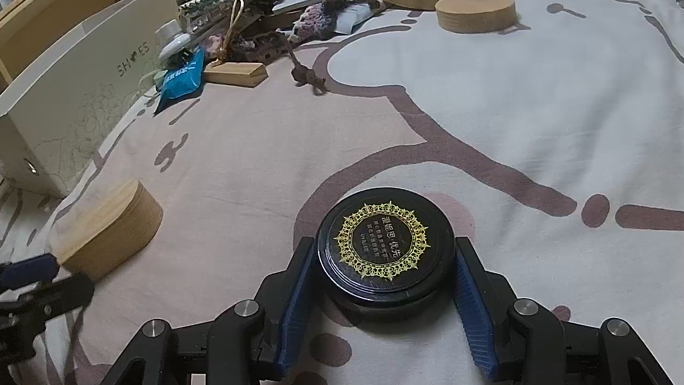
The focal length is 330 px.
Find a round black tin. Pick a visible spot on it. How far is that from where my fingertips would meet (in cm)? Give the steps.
Where the fingertips would meet: pixel (388, 253), depth ≈ 12.9 cm
Round black tin: pixel (384, 244), depth ≈ 10.4 cm
Ahead = object depth - fingertip depth = 10.4 - 12.9 = -2.5 cm
Right of the fingertips ≈ -0.2 cm
Down from the fingertips ≈ -1.0 cm
Distance = sqrt(ahead^2 + right^2 + down^2) = sqrt((-2.5)^2 + (-0.2)^2 + (-1.0)^2) = 2.7 cm
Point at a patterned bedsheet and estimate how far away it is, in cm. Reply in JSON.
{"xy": [604, 149], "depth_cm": 12.4}
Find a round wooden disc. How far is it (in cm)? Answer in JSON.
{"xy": [478, 13], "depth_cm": 21.4}
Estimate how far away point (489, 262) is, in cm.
10.5
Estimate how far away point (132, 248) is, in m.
0.133
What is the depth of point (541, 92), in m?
0.159
